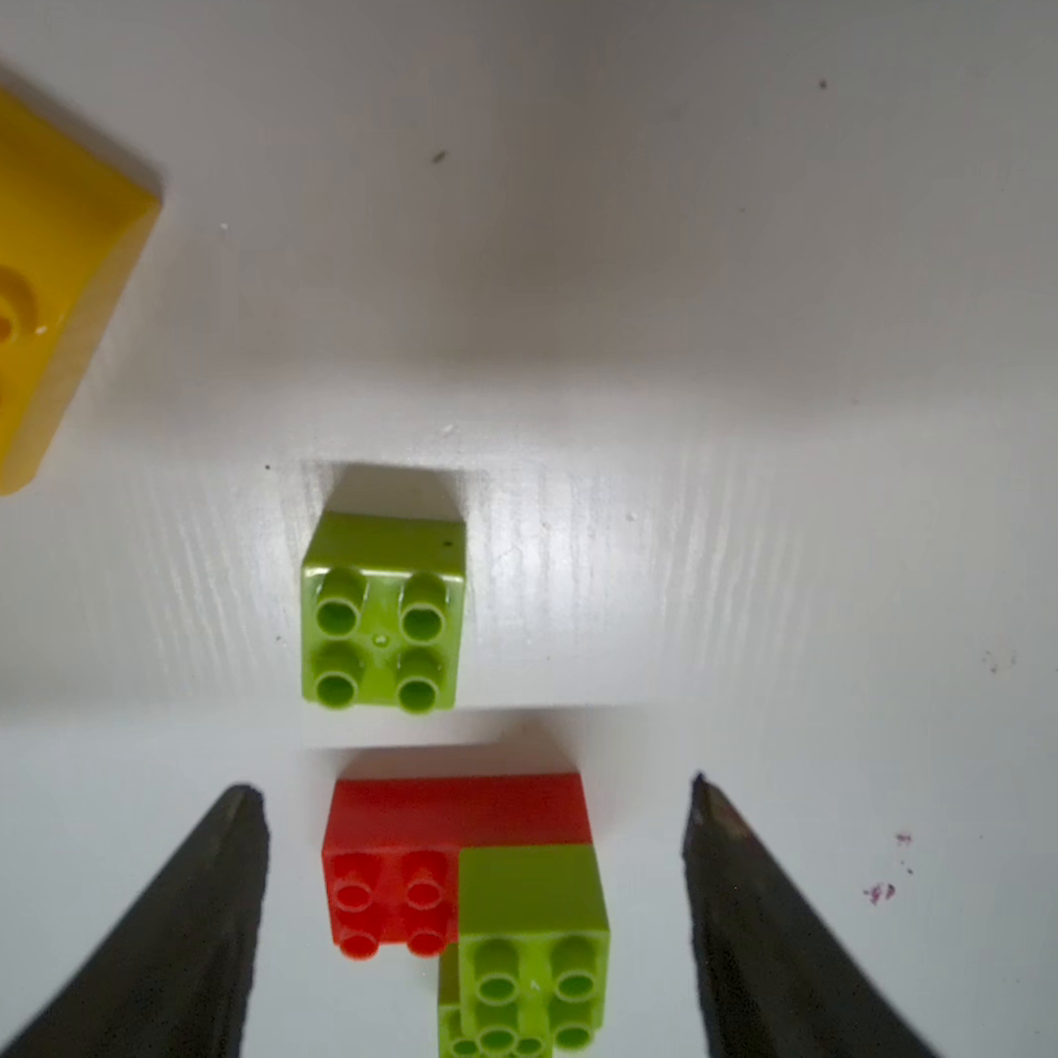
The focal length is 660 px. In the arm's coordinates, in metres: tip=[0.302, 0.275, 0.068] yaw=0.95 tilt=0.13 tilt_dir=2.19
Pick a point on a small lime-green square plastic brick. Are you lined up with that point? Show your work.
Small lime-green square plastic brick: at (384, 568)
Spot straight below the gripper: (470, 647)
Offset right in the picture ≈ -0.016 m
Offset up in the picture ≈ 0.018 m
Picture right, in the arm's axes = (cos(yaw), sin(yaw)) = (cos(0.95), sin(0.95)) = (0.582, 0.813)
Picture up, in the arm's axes = (-sin(yaw), cos(yaw)) = (-0.813, 0.582)
Move = offset right × picture right + offset up × picture up = -0.016 × (0.582, 0.813) + 0.018 × (-0.813, 0.582) = (-0.024, -0.003) m
Goal = tip + move = (0.302, 0.275) + (-0.024, -0.003) = (0.278, 0.272) m
Length of the move = √((-0.024)² + (-0.003)²) = 0.024 m
Lined up (within 0.02 m)? 0.024 ≥ 0.02, so no
